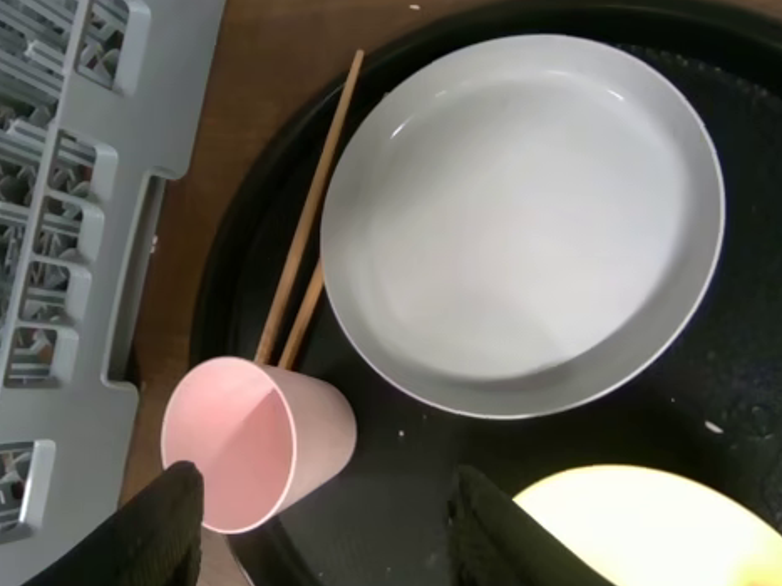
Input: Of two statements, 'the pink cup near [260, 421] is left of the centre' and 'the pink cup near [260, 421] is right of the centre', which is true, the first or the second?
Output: the first
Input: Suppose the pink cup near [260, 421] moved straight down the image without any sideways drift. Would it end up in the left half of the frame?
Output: yes
